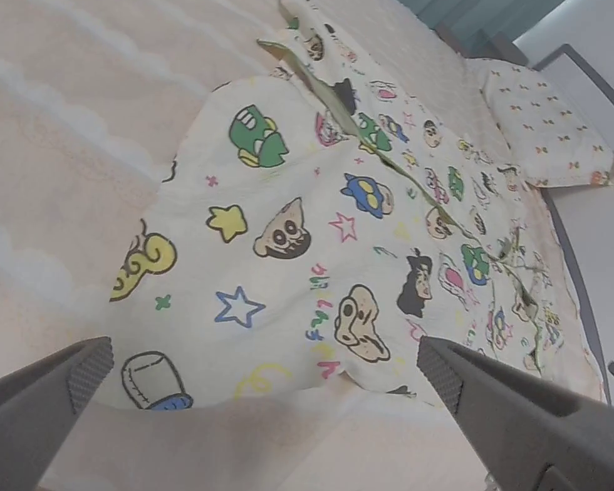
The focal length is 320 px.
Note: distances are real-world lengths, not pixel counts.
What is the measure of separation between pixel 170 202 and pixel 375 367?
0.148 metres

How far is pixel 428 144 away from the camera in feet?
1.404

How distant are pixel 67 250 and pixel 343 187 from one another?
0.189 metres

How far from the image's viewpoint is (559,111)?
3.206 ft

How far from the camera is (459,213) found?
396mm

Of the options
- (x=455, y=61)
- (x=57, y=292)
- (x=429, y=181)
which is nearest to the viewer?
(x=57, y=292)

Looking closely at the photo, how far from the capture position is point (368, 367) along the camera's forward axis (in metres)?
0.187

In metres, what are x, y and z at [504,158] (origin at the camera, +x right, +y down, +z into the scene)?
(0.551, -0.216, 0.813)

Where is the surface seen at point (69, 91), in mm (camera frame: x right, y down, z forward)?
(-128, -80, 133)

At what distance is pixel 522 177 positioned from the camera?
34.89 inches

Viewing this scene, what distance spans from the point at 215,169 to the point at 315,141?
3.95 inches

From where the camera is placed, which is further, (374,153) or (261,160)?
(374,153)

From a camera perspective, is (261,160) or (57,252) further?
(261,160)

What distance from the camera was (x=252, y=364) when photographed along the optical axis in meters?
0.150

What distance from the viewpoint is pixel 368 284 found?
21.7 centimetres

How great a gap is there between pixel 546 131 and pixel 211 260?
3.921ft

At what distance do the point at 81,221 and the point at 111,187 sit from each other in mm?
24

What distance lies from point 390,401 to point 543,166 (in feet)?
3.285

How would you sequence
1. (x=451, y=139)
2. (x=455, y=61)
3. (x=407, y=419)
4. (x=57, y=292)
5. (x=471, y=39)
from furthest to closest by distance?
(x=471, y=39) → (x=455, y=61) → (x=451, y=139) → (x=407, y=419) → (x=57, y=292)

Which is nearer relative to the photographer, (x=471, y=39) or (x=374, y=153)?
(x=374, y=153)

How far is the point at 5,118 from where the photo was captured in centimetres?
10.6

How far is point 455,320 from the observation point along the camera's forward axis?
277mm

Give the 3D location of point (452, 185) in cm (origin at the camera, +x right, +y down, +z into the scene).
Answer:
(19.6, -7.5, 41.9)
